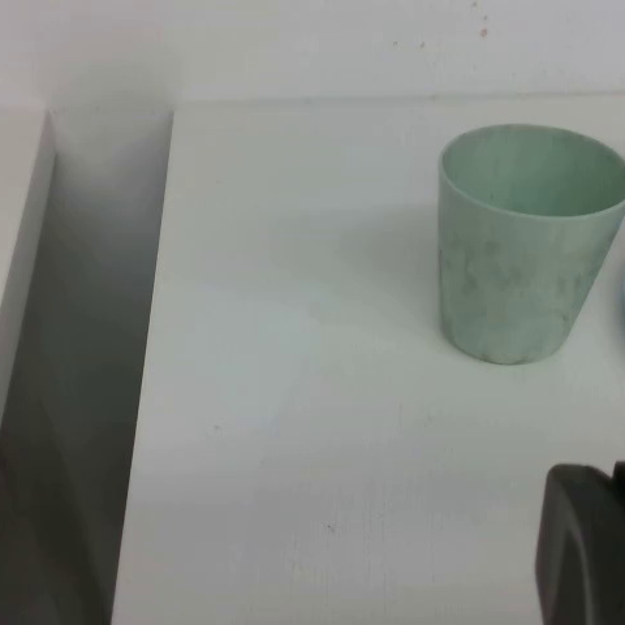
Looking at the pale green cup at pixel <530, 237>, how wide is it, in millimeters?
Something like 71 millimeters.
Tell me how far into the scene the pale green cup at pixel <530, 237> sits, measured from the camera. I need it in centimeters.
I'd say 30.8 centimeters.
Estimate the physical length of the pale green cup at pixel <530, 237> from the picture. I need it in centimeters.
I make the pale green cup at pixel <530, 237> about 10.8 centimeters.
